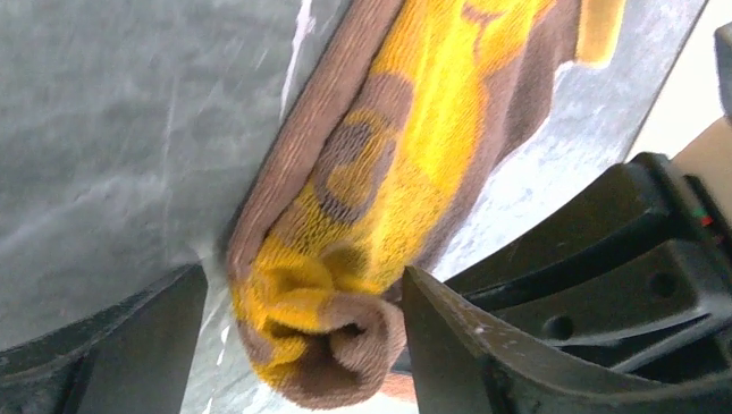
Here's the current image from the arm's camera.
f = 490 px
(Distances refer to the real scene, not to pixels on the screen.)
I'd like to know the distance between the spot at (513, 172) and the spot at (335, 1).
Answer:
0.193 metres.
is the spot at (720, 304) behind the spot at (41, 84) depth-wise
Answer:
Yep.
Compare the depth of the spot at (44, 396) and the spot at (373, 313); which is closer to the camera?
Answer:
The spot at (44, 396).
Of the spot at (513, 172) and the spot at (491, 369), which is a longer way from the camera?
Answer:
The spot at (513, 172).
